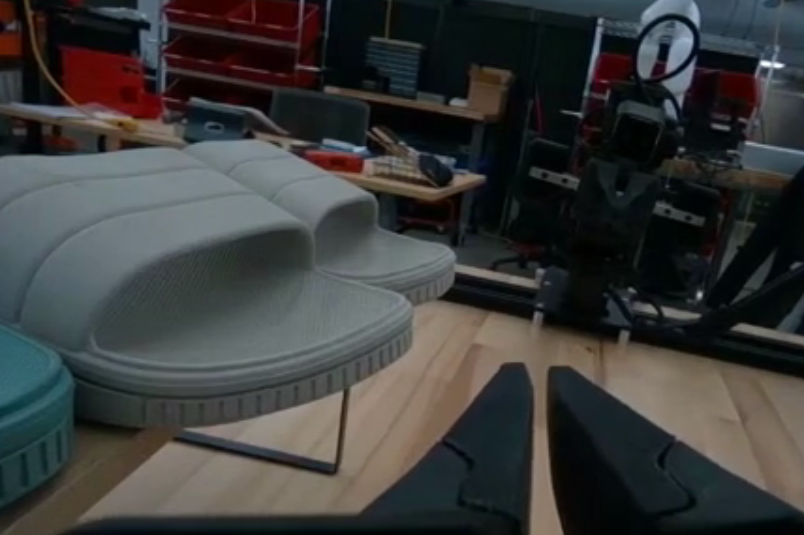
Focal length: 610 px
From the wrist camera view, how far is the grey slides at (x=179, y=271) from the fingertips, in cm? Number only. 13.0
